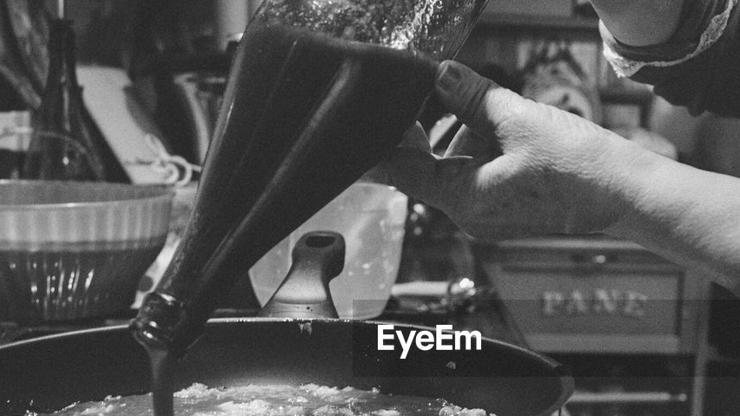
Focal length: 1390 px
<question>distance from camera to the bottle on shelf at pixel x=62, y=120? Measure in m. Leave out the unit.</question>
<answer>1.732</answer>
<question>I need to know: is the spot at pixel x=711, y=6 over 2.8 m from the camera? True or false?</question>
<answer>false</answer>
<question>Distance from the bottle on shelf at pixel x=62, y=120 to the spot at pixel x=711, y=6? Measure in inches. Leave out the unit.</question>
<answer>35.9</answer>
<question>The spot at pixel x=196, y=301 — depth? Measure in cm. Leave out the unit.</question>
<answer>84.1</answer>
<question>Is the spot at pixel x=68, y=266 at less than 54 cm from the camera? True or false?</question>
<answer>false</answer>
